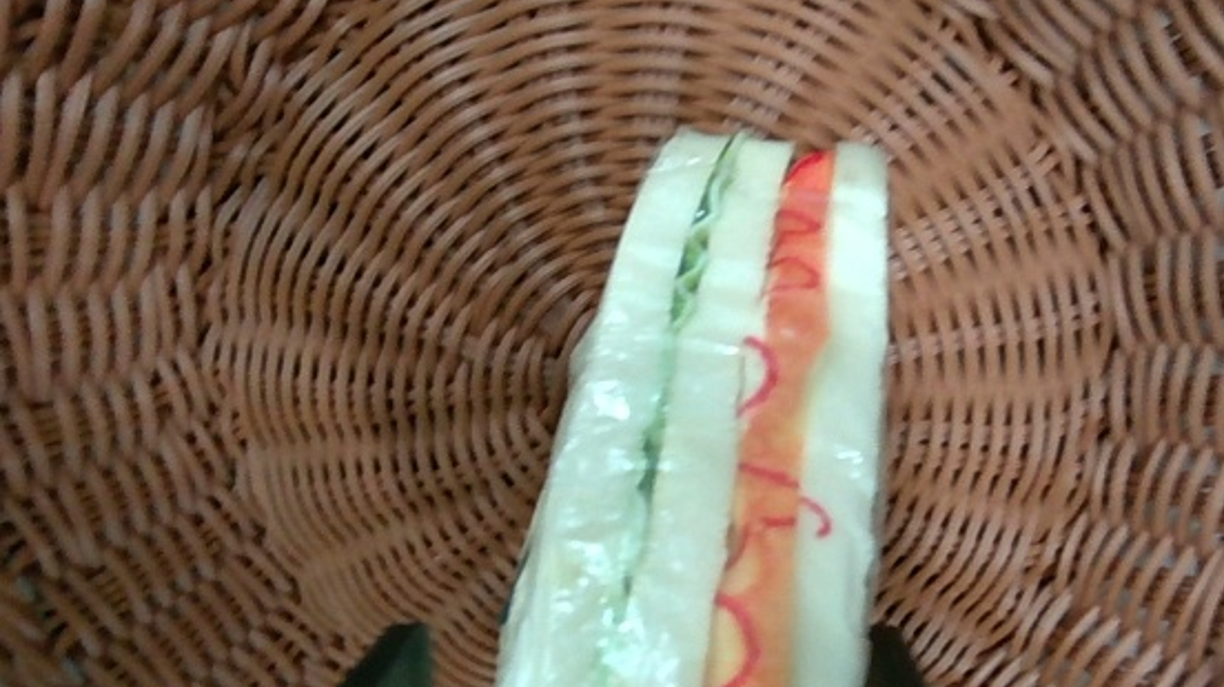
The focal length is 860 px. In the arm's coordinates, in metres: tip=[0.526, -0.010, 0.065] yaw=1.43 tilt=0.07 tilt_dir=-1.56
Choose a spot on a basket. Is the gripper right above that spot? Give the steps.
Basket: pixel (342, 91)
Where the gripper would land: (651, 650)
Offset right in the image ≈ -0.076 m
Offset up in the image ≈ 0.111 m
Image right, in the arm's axes = (cos(yaw), sin(yaw)) = (cos(1.43), sin(1.43)) = (0.140, 0.990)
Image up, in the arm's axes = (-sin(yaw), cos(yaw)) = (-0.990, 0.140)
Move = offset right * image right + offset up * image up = -0.076 * (0.140, 0.990) + 0.111 * (-0.990, 0.140) = (-0.121, -0.060) m
Target = tip + move = (0.526, -0.010) + (-0.121, -0.060) = (0.405, -0.070) m
Distance to move = sqrt((-0.121)^2 + (-0.060)^2) = 0.135 m
Lined up (within 0.02 m)? 0.135 >= 0.02, so no
